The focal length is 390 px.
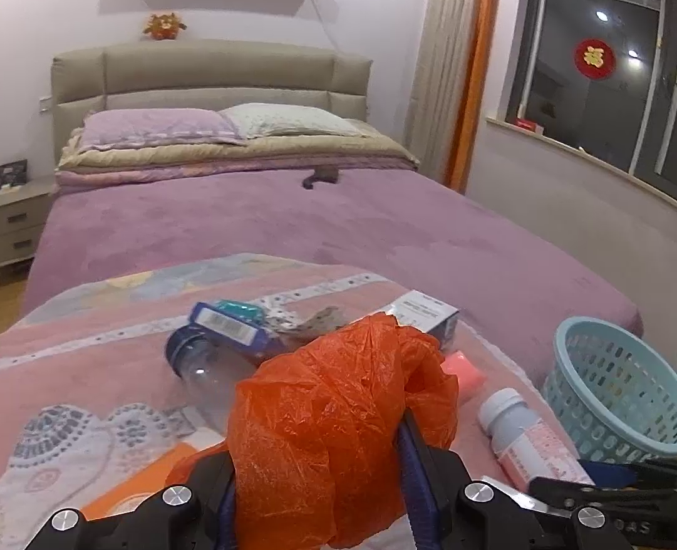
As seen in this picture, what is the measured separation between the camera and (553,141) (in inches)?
72.38

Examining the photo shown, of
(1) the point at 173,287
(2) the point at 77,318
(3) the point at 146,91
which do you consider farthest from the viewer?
(3) the point at 146,91

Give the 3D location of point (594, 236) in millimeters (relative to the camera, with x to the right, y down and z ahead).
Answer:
(1358, -250, 1724)

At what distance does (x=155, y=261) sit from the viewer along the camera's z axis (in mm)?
807

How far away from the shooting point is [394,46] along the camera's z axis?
2.424 m

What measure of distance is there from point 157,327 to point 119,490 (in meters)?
0.184

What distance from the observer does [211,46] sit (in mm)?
1756

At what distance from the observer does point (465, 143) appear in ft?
7.633

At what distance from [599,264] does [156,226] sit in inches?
79.61

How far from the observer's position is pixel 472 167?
2.384 m

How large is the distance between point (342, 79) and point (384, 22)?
2.108ft

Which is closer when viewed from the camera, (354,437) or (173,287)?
(354,437)

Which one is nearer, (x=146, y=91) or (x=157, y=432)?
(x=157, y=432)

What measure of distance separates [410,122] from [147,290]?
2677 mm

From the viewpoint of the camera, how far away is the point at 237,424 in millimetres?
87

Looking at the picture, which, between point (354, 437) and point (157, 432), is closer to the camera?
point (354, 437)

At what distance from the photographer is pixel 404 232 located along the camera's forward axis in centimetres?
114.2

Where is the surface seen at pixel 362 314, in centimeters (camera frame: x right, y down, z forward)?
(2.4, 3.9, 38.2)

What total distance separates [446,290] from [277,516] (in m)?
0.833

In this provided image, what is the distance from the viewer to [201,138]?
1.456 meters

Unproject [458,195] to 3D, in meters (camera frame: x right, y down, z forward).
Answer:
(0.551, -0.377, 1.708)

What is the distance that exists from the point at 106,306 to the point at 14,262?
1794 mm

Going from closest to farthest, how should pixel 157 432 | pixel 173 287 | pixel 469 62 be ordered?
pixel 157 432, pixel 173 287, pixel 469 62
